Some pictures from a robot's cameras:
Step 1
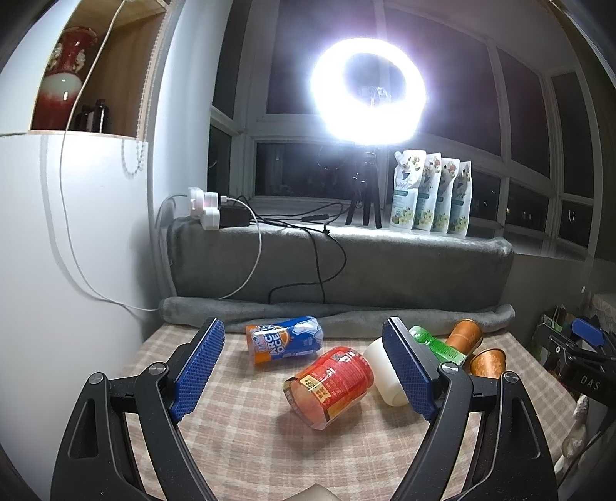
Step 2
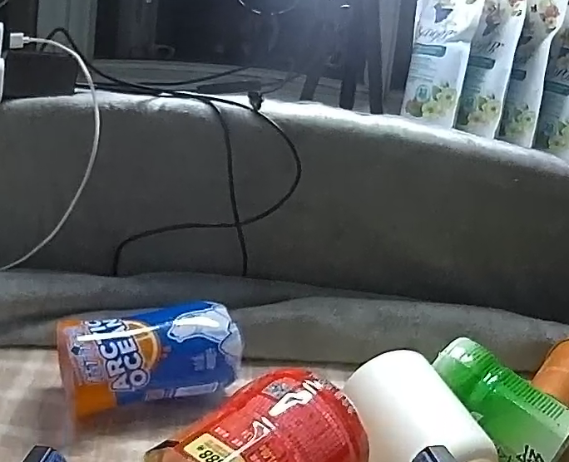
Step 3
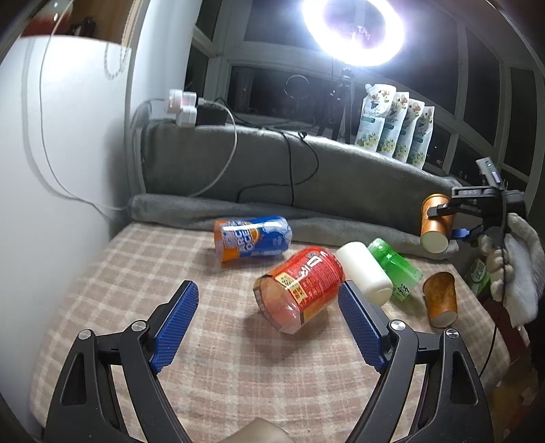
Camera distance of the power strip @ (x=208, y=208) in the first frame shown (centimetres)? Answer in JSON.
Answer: {"result_cm": 43.3}
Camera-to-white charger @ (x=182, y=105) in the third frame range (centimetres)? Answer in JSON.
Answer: {"result_cm": 33.5}
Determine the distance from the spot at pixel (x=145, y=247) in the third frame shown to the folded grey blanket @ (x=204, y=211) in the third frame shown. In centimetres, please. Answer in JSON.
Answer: {"result_cm": 13.3}
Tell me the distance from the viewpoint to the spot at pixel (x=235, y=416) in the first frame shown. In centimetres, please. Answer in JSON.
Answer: {"result_cm": 25.7}
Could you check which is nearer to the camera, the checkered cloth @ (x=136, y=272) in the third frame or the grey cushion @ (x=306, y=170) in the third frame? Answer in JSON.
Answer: {"result": "checkered cloth"}
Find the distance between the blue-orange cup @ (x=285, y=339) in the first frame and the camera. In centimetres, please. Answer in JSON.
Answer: {"result_cm": 36.2}
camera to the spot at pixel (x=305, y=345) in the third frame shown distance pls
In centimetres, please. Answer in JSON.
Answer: {"result_cm": 22.9}
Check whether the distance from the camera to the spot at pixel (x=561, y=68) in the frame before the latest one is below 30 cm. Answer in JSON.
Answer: {"result": false}
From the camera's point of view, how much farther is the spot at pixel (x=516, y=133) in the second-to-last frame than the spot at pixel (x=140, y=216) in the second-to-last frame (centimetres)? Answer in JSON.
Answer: {"result_cm": 20.5}
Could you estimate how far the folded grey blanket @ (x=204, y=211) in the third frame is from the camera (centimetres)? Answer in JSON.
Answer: {"result_cm": 39.5}
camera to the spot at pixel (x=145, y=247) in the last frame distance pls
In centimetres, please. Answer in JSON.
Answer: {"result_cm": 33.4}
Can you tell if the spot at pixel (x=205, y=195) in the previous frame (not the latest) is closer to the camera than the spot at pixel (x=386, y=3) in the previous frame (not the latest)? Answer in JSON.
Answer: {"result": true}
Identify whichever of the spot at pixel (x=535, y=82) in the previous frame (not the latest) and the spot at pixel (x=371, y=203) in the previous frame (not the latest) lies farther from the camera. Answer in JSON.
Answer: {"result": "spot at pixel (x=535, y=82) in the previous frame (not the latest)"}
